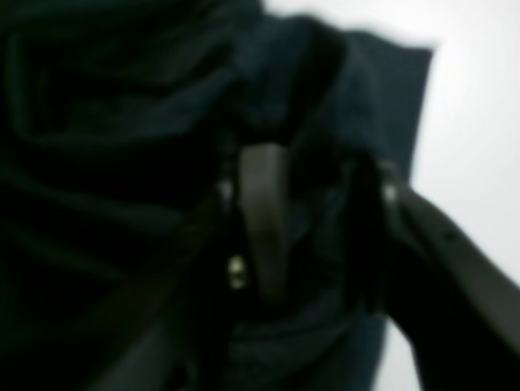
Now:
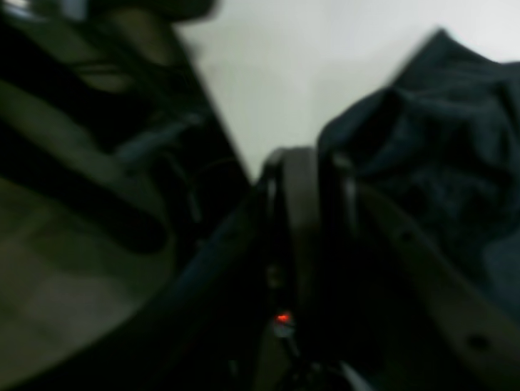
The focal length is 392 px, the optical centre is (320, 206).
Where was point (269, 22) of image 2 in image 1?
out of view
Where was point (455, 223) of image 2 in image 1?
[51, 245]
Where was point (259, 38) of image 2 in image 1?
out of view
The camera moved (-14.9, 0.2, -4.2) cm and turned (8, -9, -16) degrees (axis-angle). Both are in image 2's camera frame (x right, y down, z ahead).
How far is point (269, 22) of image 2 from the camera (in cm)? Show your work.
Match in image 1: out of view, so can't triangulate
Depth by eye ≈ 27.8 cm
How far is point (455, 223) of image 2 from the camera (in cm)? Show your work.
Match in image 1: (51, 245)
Lens distortion: small
With the camera's turn undone = (51, 245) rotated by (-8, 9, 16) degrees = (123, 232)
Shift in x = 123 - 455 = -332 px
Pixels from centre = 123 - 320 = -197 px
Depth = (focal length · move right - pixels from centre · move ahead) / shift = (392 · (-14.9) - (-197) · (-4.2)) / (-332) = (-5840.8 - 827.4) / (-332) = -6668.2 / (-332) = 20.1 cm
